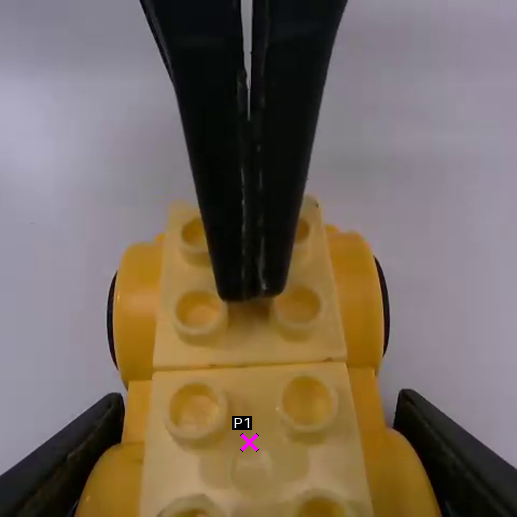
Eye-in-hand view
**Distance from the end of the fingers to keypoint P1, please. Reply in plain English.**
0.038 m from the fingertips.

